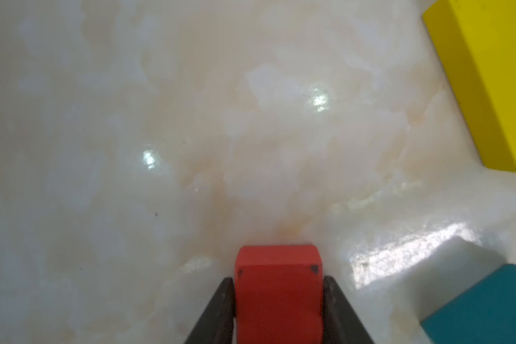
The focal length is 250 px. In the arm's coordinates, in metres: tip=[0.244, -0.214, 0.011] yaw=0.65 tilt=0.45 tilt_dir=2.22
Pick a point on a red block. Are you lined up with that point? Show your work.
Red block: pixel (279, 328)
Where the gripper would land: (279, 292)
Error right in the image ~ 0.000 m
Error up in the image ~ -0.001 m
Image right, in the arm's axes = (cos(yaw), sin(yaw)) = (cos(0.65), sin(0.65)) = (0.796, 0.605)
Image up, in the arm's axes = (-sin(yaw), cos(yaw)) = (-0.605, 0.796)
Move = error right * image right + error up * image up = 0.000 * (0.796, 0.605) + (-0.001) * (-0.605, 0.796) = (0.001, -0.001) m
Goal = tip + move = (0.244, -0.214) + (0.001, -0.001) = (0.245, -0.215) m
Length of the move = sqrt(0.001**2 + (-0.001)**2) = 0.001 m
Lined up (within 0.02 m)? 0.001 < 0.02, so yes
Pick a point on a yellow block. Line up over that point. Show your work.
Yellow block: pixel (511, 62)
Where the gripper would land: (279, 292)
Error right in the image ~ 0.071 m
Error up in the image ~ 0.075 m
Image right, in the arm's axes = (cos(yaw), sin(yaw)) = (cos(0.65), sin(0.65)) = (0.796, 0.605)
Image up, in the arm's axes = (-sin(yaw), cos(yaw)) = (-0.605, 0.796)
Move = error right * image right + error up * image up = 0.071 * (0.796, 0.605) + 0.075 * (-0.605, 0.796) = (0.011, 0.103) m
Goal = tip + move = (0.244, -0.214) + (0.011, 0.103) = (0.255, -0.111) m
Length of the move = sqrt(0.011**2 + 0.103**2) = 0.104 m
Lined up already (within 0.02 m)? 0.104 >= 0.02, so no
